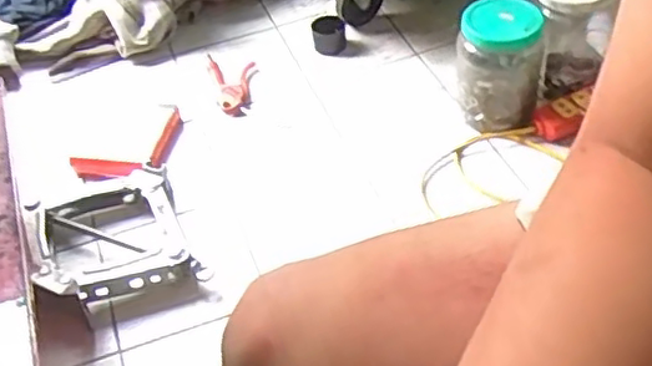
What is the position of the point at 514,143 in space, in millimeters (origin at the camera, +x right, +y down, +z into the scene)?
(277, -58, 1099)

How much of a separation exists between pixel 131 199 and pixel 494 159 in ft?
1.710

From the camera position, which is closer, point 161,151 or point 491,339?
point 491,339

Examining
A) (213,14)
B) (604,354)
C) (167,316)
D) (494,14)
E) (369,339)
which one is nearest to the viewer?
(604,354)

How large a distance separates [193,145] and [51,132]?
0.251 m

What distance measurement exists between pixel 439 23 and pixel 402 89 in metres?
0.249

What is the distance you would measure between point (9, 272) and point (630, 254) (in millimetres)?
679

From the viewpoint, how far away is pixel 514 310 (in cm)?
26.1

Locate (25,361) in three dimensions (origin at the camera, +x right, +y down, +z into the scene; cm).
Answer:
(-28.3, 16.8, 69.3)

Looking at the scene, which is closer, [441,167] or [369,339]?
[369,339]

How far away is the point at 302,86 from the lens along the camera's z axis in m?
1.233

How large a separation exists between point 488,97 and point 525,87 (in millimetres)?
54

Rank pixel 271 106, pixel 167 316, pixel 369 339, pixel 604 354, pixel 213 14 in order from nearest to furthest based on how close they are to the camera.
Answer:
pixel 604 354, pixel 369 339, pixel 167 316, pixel 271 106, pixel 213 14

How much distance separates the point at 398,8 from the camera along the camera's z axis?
134.7 cm

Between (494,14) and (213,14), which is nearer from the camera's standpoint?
(494,14)

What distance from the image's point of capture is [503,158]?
1.080 meters

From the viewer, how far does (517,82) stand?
41.89 inches

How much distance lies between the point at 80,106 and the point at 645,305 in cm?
110.9

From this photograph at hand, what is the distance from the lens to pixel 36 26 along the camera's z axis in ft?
4.261

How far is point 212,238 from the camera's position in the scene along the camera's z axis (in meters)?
1.003

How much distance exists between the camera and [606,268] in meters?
0.255

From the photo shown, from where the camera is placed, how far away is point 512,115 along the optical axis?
109.2 centimetres

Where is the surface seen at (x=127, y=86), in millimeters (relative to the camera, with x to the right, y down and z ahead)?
(-329, -160, 1224)
